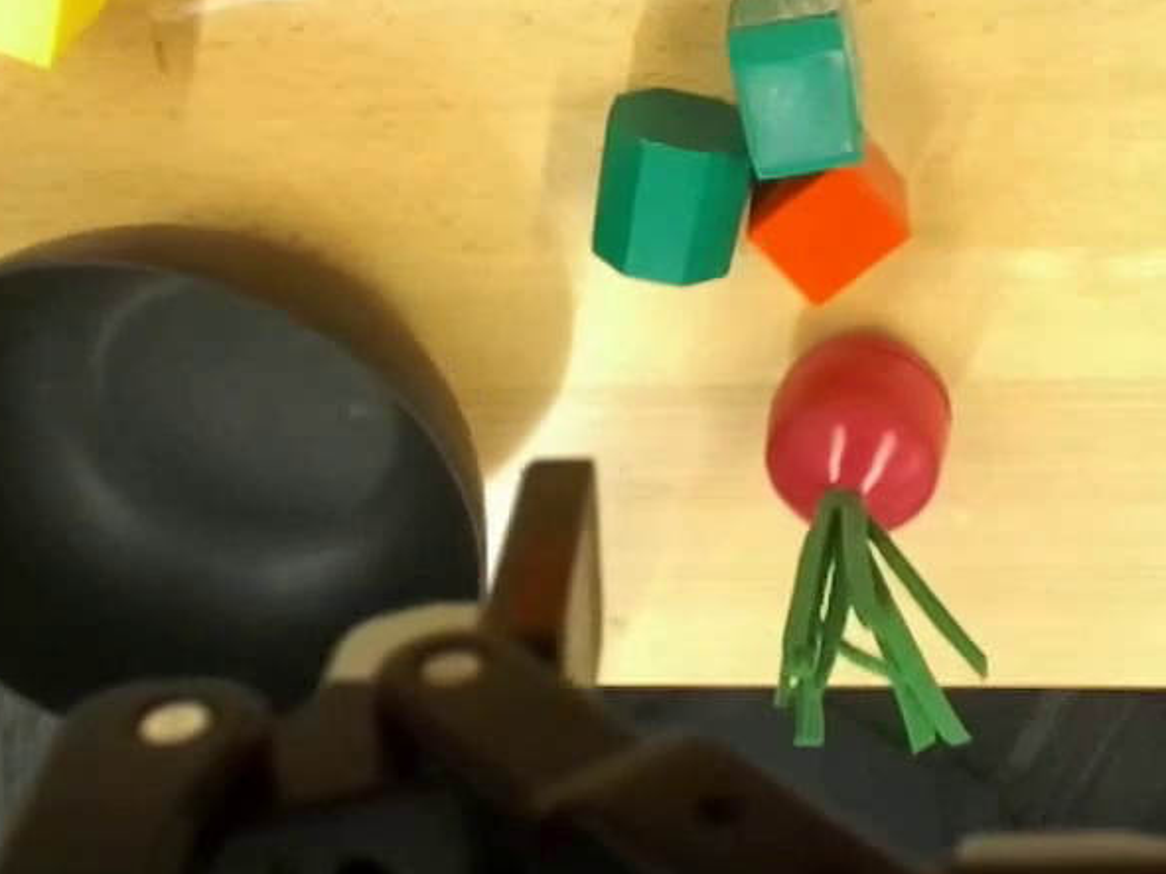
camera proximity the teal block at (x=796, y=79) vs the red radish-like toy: The teal block.
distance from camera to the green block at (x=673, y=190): 0.379 meters.
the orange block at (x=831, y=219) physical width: 0.042 meters.
